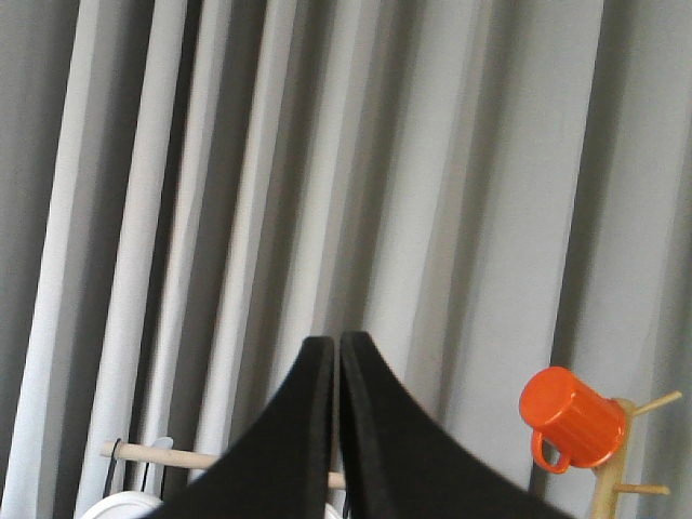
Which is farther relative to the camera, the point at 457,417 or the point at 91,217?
the point at 457,417

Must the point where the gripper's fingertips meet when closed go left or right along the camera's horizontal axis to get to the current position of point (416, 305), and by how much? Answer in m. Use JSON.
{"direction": "right", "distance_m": 0.083}

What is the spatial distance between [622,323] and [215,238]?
50.1cm

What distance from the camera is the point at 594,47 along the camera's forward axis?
2.095 ft

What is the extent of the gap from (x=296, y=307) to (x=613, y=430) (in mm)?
345

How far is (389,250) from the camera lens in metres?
0.64

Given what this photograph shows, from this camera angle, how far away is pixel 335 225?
629 millimetres

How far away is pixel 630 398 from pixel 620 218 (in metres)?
0.21

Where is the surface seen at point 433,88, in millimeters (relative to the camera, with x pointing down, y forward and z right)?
(-178, 634, 103)

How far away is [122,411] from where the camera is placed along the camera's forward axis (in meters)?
0.61

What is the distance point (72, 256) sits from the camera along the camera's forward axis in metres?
0.60

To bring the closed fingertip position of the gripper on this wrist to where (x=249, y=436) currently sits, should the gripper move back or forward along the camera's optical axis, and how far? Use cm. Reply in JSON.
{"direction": "back", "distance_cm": 4.1}

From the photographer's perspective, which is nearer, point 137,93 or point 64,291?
point 64,291

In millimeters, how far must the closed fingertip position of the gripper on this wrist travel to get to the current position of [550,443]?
452

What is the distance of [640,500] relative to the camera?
2.134 feet

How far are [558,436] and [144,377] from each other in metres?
0.45

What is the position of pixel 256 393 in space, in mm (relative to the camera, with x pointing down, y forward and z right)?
(189, 651, -109)

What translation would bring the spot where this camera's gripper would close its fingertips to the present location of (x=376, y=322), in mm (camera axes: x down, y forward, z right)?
(69, 523, 37)

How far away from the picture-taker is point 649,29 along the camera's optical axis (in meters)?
0.65

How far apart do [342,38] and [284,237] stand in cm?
24.4

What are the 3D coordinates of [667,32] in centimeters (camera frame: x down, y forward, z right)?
(-24.3, 63.9, 38.2)

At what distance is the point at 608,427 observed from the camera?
1.625ft

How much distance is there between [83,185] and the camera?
600 mm

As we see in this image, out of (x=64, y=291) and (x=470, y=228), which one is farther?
(x=470, y=228)

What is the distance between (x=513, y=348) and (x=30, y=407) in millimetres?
562
